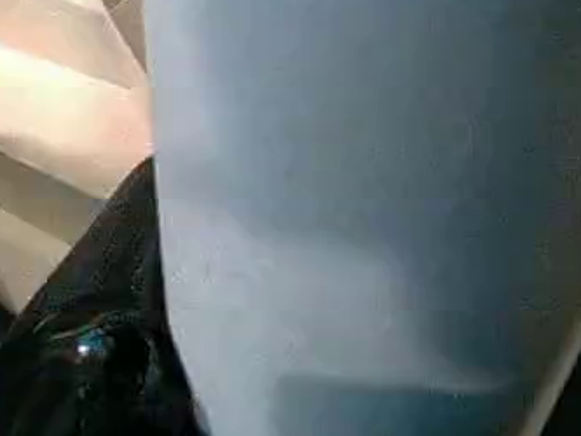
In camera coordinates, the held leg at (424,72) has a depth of 0.04 m.
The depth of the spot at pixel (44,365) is 0.07 m.
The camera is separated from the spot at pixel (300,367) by 0.06 m.
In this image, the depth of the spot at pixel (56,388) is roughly 0.07 m.
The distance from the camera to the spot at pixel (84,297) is 0.07 m.
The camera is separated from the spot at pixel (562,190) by 0.05 m.
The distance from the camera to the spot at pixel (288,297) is 0.06 m.
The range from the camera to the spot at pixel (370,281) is 0.06 m.
